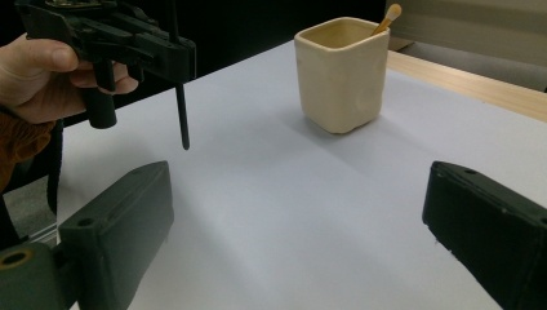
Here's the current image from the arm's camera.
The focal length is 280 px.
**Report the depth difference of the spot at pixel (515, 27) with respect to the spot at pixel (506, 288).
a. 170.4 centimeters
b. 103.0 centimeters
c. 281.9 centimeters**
b.

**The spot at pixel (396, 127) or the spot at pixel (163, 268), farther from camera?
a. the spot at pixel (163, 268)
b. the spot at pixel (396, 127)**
b.

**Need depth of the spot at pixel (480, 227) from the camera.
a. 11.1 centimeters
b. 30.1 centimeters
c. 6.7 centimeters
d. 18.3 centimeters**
c.

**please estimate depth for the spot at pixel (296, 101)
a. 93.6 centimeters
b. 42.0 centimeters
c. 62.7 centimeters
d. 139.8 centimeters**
b.

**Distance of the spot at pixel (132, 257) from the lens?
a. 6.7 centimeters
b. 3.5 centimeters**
a.

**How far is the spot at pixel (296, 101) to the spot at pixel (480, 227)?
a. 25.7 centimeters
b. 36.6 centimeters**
b.

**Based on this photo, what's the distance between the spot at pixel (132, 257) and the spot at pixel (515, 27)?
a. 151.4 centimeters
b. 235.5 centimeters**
a.

